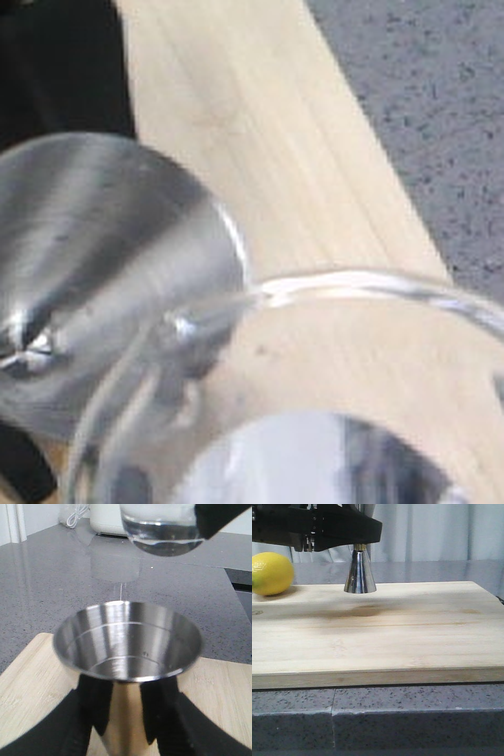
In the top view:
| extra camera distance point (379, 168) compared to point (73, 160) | 178 millimeters |
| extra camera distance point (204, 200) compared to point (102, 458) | 62 millimeters |
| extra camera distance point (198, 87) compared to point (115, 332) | 153 millimeters |
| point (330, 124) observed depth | 336 millimeters |
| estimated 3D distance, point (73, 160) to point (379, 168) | 190 millimeters |
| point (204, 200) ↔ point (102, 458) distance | 68 millimeters |
